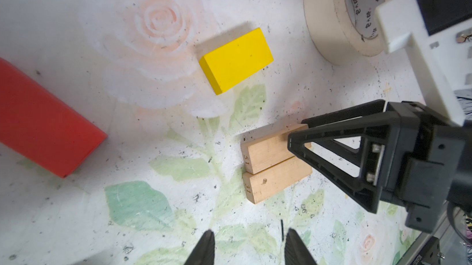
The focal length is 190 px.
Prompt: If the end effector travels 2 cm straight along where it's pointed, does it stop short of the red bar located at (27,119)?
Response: yes

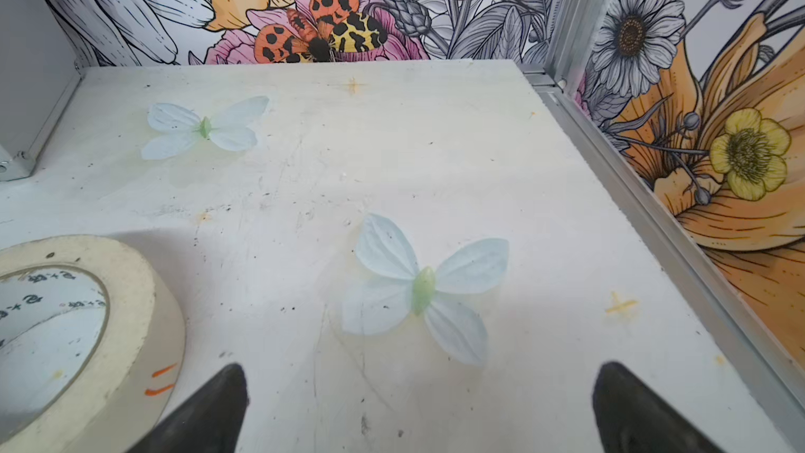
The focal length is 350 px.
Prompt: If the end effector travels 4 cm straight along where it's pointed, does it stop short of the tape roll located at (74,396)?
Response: no

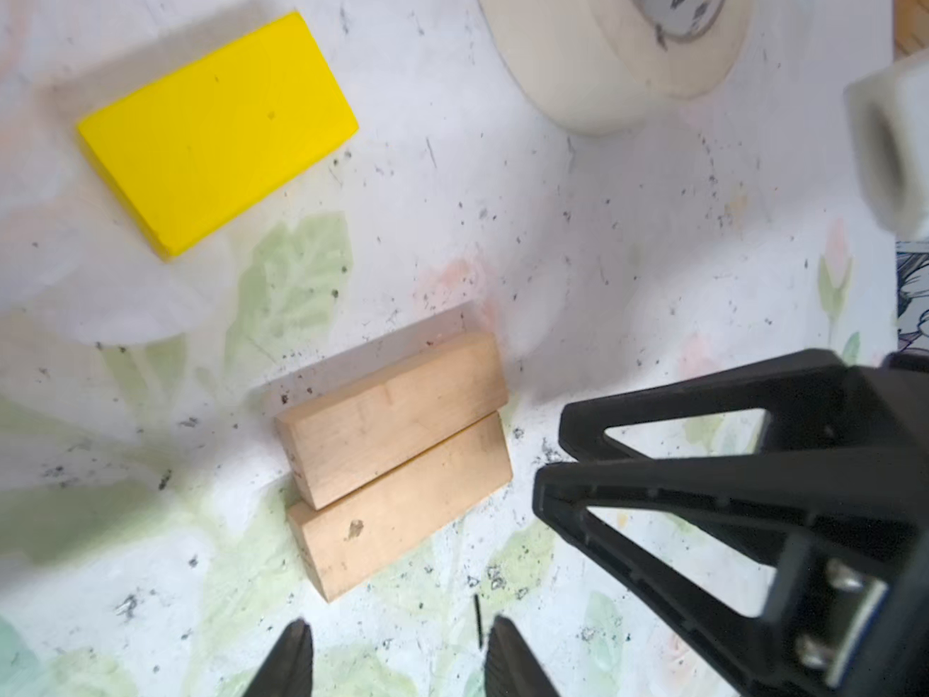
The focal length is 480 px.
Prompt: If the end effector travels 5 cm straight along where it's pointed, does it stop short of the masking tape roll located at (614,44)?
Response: yes

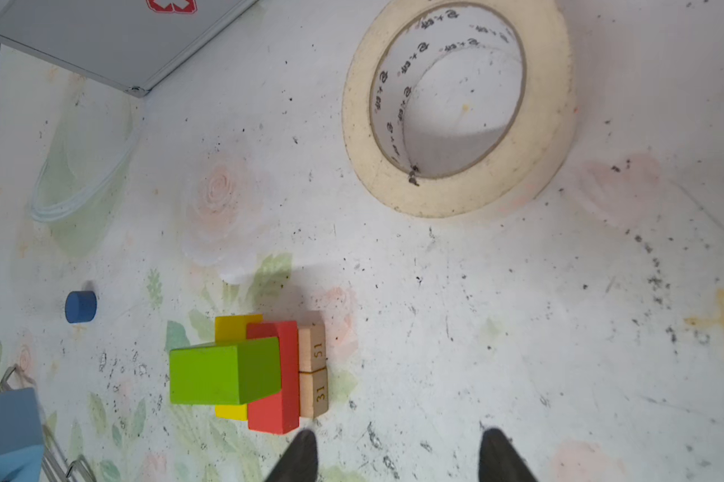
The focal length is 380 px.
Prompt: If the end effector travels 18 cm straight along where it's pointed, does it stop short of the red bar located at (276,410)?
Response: no

